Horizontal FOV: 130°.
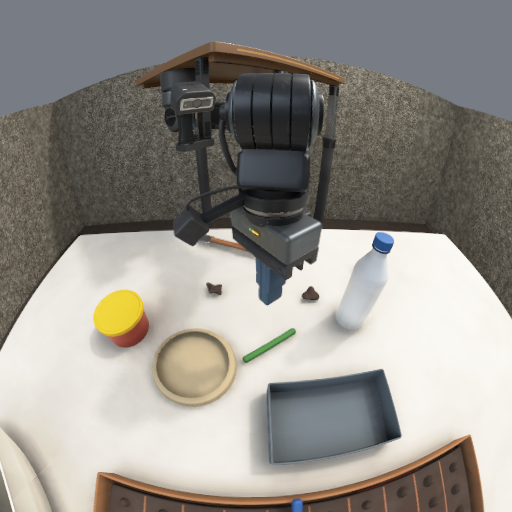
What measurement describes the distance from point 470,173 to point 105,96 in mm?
3715

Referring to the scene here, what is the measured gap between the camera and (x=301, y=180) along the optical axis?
0.591 ft

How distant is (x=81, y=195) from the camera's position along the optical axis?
79.73 inches

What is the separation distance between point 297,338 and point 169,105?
0.787 m

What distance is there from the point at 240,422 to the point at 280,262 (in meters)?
0.272

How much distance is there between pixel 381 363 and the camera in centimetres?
35.8

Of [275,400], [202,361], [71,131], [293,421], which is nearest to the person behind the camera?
[293,421]

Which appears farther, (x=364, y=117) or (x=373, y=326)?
(x=364, y=117)

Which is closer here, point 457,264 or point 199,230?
point 199,230

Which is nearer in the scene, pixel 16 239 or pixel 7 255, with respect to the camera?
pixel 7 255

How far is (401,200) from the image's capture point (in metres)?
2.169

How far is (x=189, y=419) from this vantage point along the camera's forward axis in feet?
0.939

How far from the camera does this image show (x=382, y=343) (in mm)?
393

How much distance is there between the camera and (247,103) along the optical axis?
13.7 centimetres

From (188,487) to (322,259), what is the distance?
60.0 cm

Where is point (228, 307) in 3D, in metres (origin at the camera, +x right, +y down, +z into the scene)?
(-0.060, 0.112, 0.477)

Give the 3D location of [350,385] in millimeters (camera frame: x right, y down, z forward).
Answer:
(166, 228, 327)

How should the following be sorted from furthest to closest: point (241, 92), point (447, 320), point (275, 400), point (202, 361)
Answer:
point (447, 320)
point (202, 361)
point (275, 400)
point (241, 92)

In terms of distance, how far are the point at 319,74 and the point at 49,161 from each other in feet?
8.433

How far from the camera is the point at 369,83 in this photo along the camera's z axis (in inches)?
56.11

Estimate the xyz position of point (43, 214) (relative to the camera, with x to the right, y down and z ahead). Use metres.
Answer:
(-2.159, -0.422, 1.537)

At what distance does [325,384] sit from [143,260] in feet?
1.834

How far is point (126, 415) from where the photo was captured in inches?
10.75
